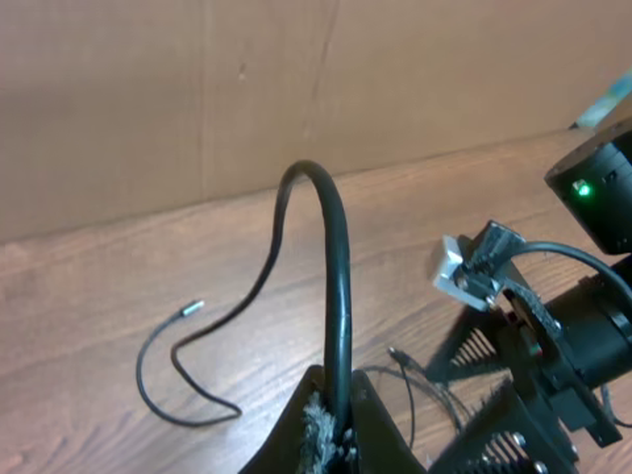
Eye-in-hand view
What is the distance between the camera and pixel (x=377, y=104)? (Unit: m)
Around 0.611 m.
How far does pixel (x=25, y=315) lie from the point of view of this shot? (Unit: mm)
Around 520 mm.
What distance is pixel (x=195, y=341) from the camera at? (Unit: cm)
Around 54.0 cm.
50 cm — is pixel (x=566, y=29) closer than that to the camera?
No.
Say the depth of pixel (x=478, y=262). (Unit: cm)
Around 23.6 cm.
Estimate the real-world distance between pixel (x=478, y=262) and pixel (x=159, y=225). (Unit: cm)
Around 48.9 cm.
